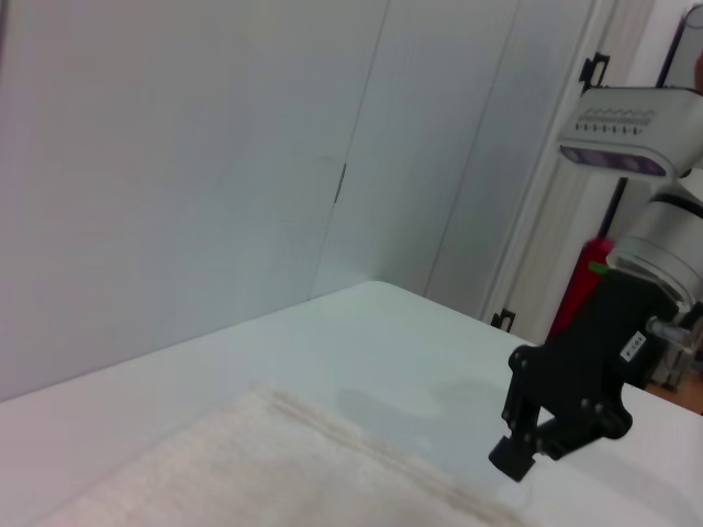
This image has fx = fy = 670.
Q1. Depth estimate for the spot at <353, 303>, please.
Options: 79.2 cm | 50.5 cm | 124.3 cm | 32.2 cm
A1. 79.2 cm

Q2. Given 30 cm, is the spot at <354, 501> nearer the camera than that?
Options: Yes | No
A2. No

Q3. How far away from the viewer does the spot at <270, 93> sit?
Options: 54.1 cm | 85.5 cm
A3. 54.1 cm

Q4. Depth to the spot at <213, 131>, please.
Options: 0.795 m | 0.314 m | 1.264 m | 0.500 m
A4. 0.500 m

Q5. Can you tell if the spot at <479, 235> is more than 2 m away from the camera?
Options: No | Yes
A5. No

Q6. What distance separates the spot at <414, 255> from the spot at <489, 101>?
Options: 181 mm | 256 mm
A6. 256 mm

